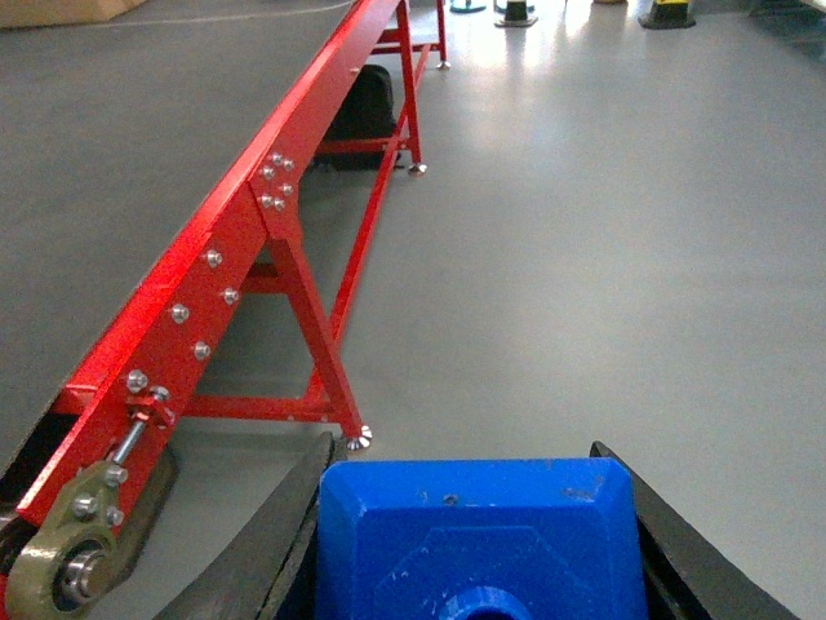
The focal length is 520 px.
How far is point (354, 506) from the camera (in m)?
0.069
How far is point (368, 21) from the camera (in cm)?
128.9
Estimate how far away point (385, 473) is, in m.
0.073
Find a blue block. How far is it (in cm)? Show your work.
Position in the image: (448, 539)
Edges: (319, 539), (636, 539)
Size in pixels = 636 - 319 = 317 px
Actual size ≈ 4.2 cm
Distance from the camera = focal length * actual size / size in pixels = 520 * 4.2 / 317 = 6.9 cm
